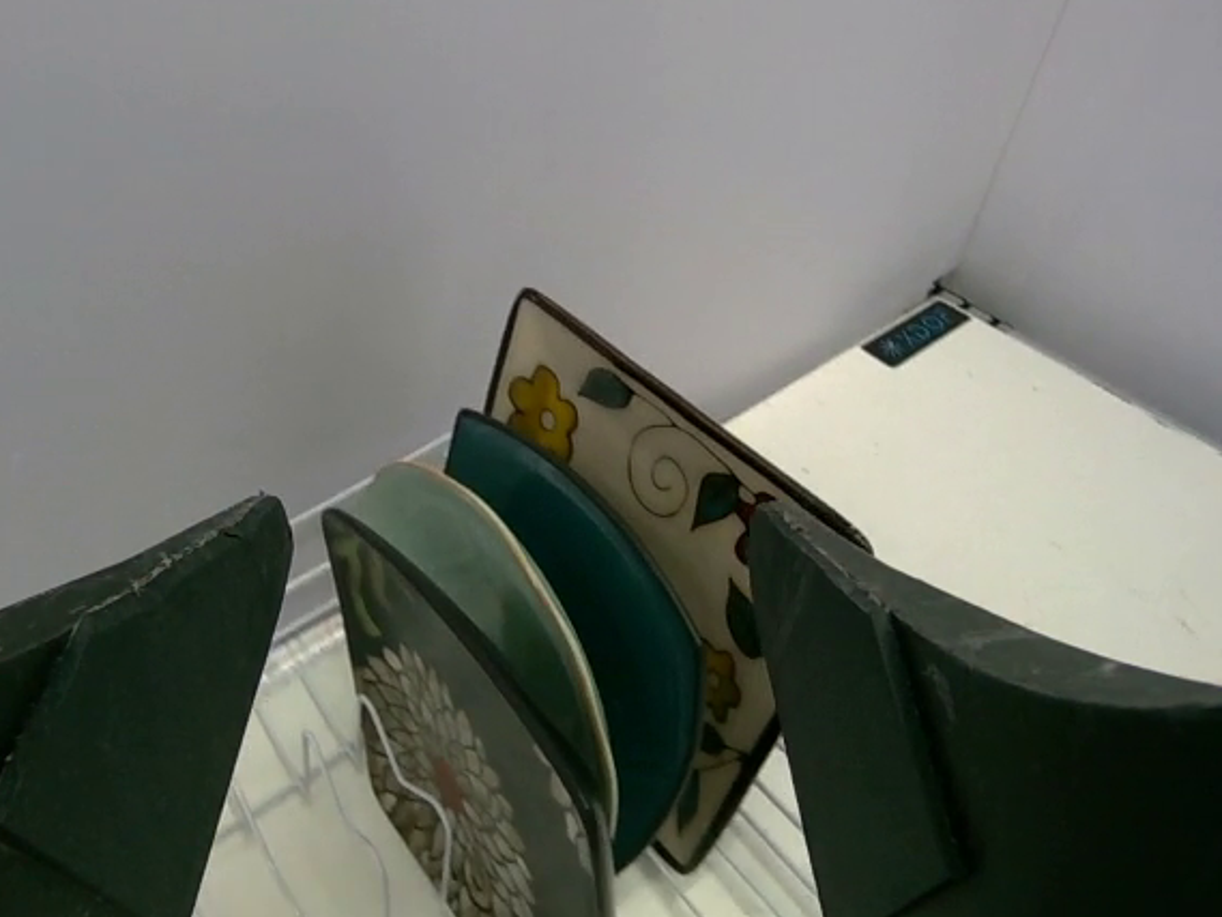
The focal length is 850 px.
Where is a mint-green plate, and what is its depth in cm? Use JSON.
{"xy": [415, 507], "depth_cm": 35.1}
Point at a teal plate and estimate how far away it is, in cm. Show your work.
Location: (643, 651)
Edge pixels: (524, 440), (676, 798)
Span in pixels = sqrt((676 - 524)**2 + (798 - 440)**2) = 389 px
Physical span ~ 15.5 cm
Depth = focal length * physical span / span in pixels = 850 * 15.5 / 389 = 33.9 cm
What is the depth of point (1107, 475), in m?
0.59
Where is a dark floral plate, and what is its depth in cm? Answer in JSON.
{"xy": [471, 739], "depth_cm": 30.3}
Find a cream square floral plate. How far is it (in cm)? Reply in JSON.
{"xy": [686, 486], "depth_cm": 35.4}
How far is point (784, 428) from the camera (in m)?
0.63
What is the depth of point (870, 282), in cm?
68.8
